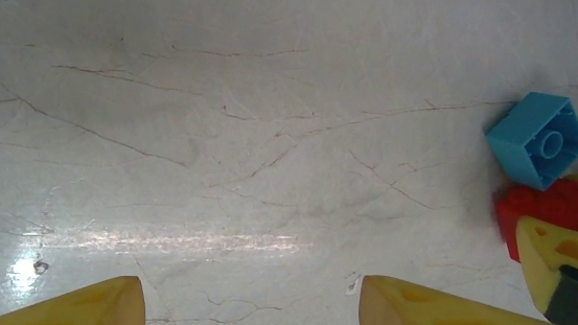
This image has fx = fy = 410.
Moving right, would the red brick at pixel [545, 210] be retreating from the gripper?
yes
Would advancing the gripper 5.1 cm along its pointing direction leave the fingertips short of the point level with the red brick at pixel [545, 210]?
yes
Where the red brick at pixel [545, 210] currently is, that's where the blue brick at pixel [538, 140] should go; what's the move in the camera's left/right, up/down and forward/back directions? (in centimeters) Positive means right and down and forward.
(+1.0, +3.3, +0.9)
